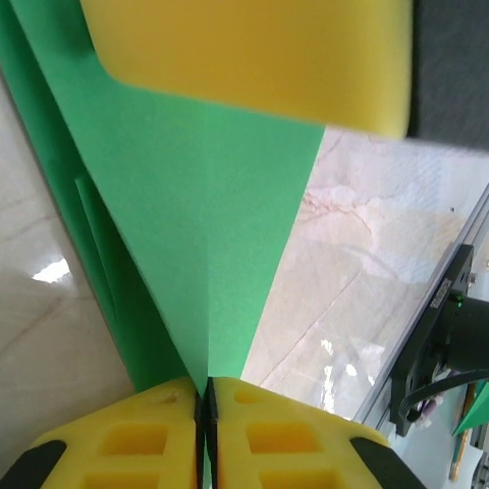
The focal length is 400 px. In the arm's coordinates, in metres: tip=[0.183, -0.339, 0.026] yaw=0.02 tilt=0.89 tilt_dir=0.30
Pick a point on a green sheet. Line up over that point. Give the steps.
Green sheet: at (201, 182)
Where the gripper would land: (175, 381)
Gap right in the image ~ 0.003 m
Gap up in the image ~ 0.049 m
Image right, in the arm's axes = (cos(yaw), sin(yaw)) = (cos(0.02), sin(0.02)) = (1.000, 0.020)
Image up, in the arm's axes = (-sin(yaw), cos(yaw)) = (-0.020, 1.000)
Move = gap right * image right + gap up * image up = 0.003 * (1.000, 0.020) + 0.049 * (-0.020, 1.000) = (0.002, 0.049) m
Target = tip + move = (0.183, -0.339) + (0.002, 0.049) = (0.185, -0.290) m
Distance to move = sqrt(0.002**2 + 0.049**2) = 0.049 m
Lined up already (within 0.02 m)? 0.049 >= 0.02, so no
